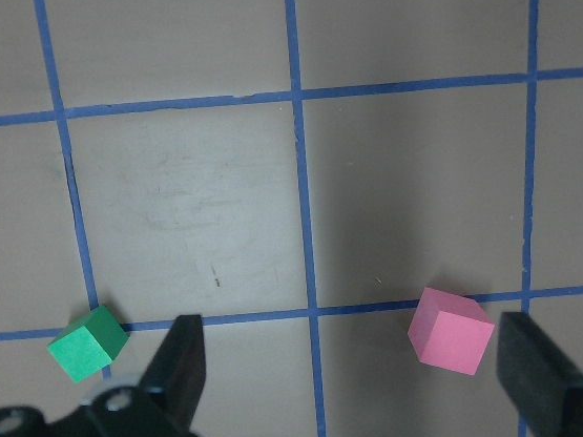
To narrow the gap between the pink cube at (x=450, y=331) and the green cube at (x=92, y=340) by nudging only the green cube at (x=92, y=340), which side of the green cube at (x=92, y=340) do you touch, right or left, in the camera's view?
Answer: Left.
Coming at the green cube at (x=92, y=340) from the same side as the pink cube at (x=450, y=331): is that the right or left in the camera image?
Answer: Right.
